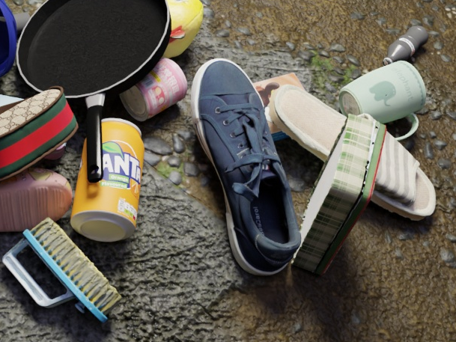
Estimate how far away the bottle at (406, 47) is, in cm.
112.9
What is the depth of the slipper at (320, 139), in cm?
94.9
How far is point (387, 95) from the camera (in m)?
0.977
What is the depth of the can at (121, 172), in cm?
86.1
